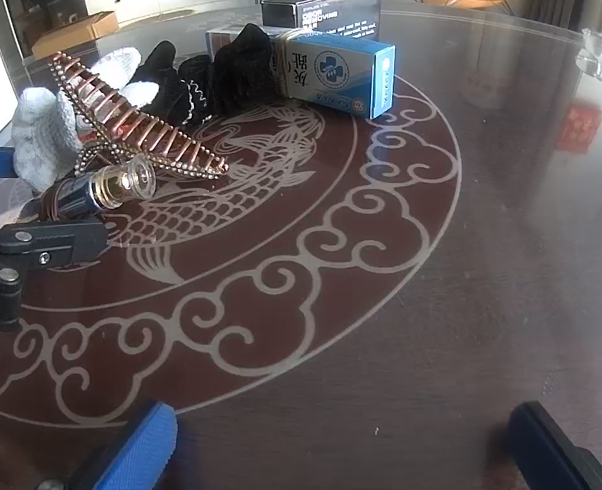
Quick one: depth of pixel 146,17, in centimetres?
=> 247.6
Estimate how far from the lens pixel 185,470 is. (in centimetres)
=> 11.2
From this vantage point, how far off is pixel 411,382, in centimetres?
=> 12.7
Say how far pixel 558,268 is from pixel 185,470. (in centimetres)
=> 17.4
Depth of pixel 558,268 minus depth of pixel 158,443, in centimetres?
=> 5.2
depth of pixel 219,328
(in centimetres)
=> 14.8
